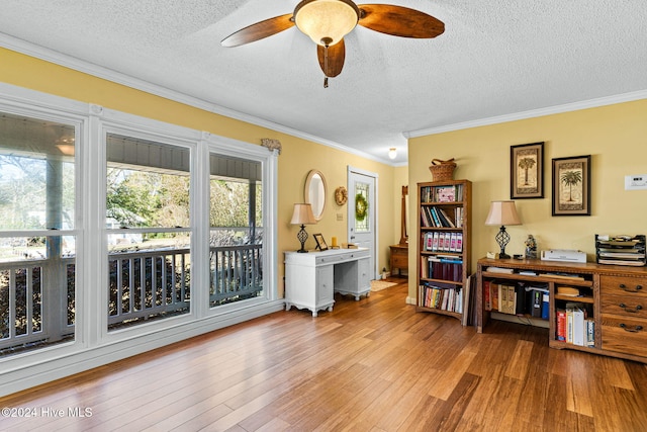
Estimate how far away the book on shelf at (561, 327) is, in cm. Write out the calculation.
Endpoints: (561, 309), (560, 341)
Physical size ≈ 29.3 cm
Size in the image = √((561 − 560)² + (341 − 309)²) = 32 px
Focal length ≈ 320 px
Depth = focal length × physical size ÷ size in the image = 320 × 29.3 ÷ 32 = 293.0 cm
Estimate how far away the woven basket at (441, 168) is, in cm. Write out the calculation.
Endpoints: (428, 167), (456, 167)
Physical size ≈ 34.8 cm
Size in the image = 456 − 428 = 28 px
Depth = focal length × physical size ÷ size in the image = 320 × 34.8 ÷ 28 = 397.7 cm
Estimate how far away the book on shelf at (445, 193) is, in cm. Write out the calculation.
Endpoints: (435, 194), (455, 194)
Physical size ≈ 24.7 cm
Size in the image = 455 − 435 = 20 px
Depth = focal length × physical size ÷ size in the image = 320 × 24.7 ÷ 20 = 395.2 cm
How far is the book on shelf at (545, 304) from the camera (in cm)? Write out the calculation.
Endpoints: (545, 292), (545, 319)
Physical size ≈ 26.9 cm
Size in the image = 319 − 292 = 27 px
Depth = focal length × physical size ÷ size in the image = 320 × 26.9 ÷ 27 = 318.8 cm
